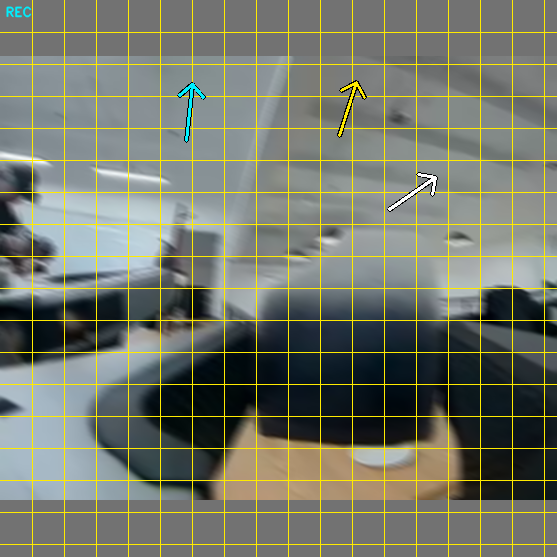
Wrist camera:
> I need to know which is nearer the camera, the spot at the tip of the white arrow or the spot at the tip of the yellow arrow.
the spot at the tip of the yellow arrow
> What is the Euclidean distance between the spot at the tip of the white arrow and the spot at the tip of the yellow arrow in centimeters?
approx. 340 cm
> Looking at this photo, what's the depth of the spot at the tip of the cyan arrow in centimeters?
approx. 327 cm
